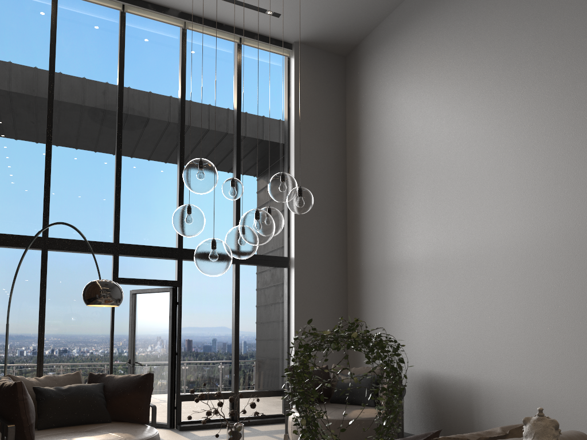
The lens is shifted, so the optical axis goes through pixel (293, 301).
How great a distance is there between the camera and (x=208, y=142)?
7493mm

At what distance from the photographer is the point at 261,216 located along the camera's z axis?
318 centimetres

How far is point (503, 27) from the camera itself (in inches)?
214

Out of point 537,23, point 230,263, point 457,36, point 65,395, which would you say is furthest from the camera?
point 457,36

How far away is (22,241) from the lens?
6.21 metres

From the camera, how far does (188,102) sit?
7.40 meters

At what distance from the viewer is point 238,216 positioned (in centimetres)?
750

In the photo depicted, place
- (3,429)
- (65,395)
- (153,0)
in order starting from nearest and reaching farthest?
(3,429)
(65,395)
(153,0)

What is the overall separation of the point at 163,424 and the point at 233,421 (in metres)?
0.97

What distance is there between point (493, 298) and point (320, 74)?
16.0 feet

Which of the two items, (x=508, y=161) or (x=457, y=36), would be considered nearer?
(x=508, y=161)

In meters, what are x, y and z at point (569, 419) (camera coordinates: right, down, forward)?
(2.52, 1.08, 4.59)

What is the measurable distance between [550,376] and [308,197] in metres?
3.08

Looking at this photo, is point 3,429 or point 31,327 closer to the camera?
point 3,429

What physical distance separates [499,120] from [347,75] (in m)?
3.64

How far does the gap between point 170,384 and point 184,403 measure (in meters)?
0.34

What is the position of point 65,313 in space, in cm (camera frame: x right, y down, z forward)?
(-294, 16, 647)

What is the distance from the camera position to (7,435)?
386 centimetres

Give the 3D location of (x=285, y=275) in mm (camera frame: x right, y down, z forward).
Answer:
(-130, -414, 7875)

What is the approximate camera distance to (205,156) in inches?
294

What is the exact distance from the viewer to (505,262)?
5.30 m

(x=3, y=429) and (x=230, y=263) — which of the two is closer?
(x=230, y=263)

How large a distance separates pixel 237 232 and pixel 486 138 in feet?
11.8
